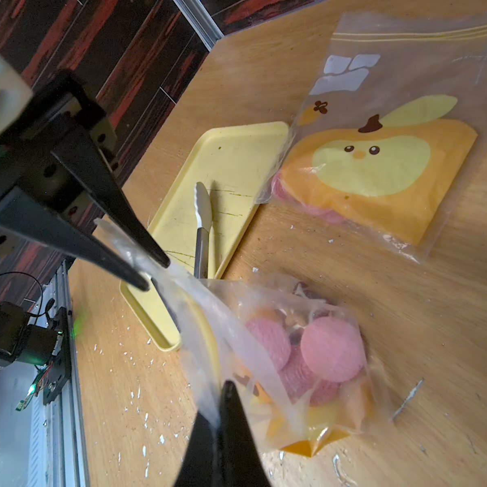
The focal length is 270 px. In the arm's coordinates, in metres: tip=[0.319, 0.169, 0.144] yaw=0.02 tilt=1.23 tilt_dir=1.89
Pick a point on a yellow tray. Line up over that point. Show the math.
Yellow tray: pixel (224, 168)
Spot straight below the gripper: (339, 428)
Error right in the picture ≈ -0.091 m
Error up in the picture ≈ 0.317 m
Picture right, in the arm's axes = (cos(yaw), sin(yaw)) = (cos(0.02), sin(0.02)) = (1.000, 0.020)
Picture up, in the arm's axes = (-sin(yaw), cos(yaw)) = (-0.020, 1.000)
Move = error right × picture right + error up × picture up = -0.091 × (1.000, 0.020) + 0.317 × (-0.020, 1.000) = (-0.097, 0.315) m
Target = tip + move = (0.319, 0.169) + (-0.097, 0.315) = (0.222, 0.484) m
Length of the move = √((-0.097)² + 0.315²) = 0.330 m
Lined up already (within 0.02 m)? 0.330 ≥ 0.02, so no
